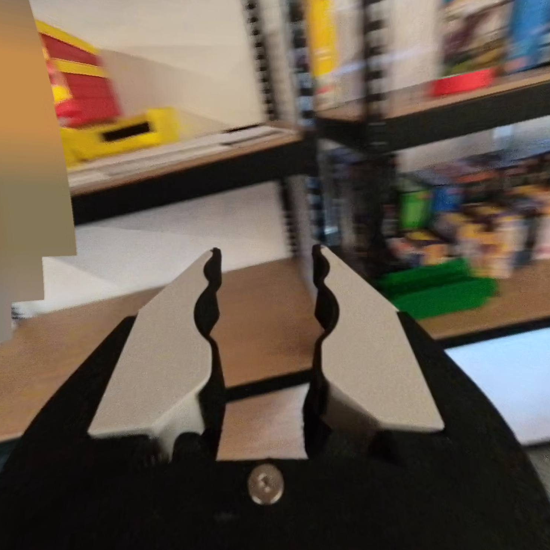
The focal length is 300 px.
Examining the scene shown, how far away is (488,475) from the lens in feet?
0.181

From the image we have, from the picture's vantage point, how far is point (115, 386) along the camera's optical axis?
7.0 cm

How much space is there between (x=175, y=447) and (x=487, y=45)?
37.30 inches

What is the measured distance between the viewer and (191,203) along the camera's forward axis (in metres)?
1.133

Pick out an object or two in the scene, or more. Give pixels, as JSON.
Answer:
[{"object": "green bin", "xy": [436, 288]}]

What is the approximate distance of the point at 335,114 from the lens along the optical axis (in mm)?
666

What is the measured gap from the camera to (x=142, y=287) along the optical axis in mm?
1283

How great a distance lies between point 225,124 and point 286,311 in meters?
0.659

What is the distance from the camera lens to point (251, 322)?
937 millimetres

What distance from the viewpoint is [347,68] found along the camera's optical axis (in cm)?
97.0

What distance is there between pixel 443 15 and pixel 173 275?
1.198 meters

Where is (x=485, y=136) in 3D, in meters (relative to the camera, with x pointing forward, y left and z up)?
(1.147, -0.791, 0.520)

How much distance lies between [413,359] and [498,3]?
2.929 feet

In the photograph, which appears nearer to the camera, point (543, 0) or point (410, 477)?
point (410, 477)

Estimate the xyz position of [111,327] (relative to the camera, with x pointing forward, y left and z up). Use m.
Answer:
(1.064, 0.588, -0.189)

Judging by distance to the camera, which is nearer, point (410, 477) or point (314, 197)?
point (410, 477)

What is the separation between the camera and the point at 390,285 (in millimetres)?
847

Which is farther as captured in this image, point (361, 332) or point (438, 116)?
point (438, 116)
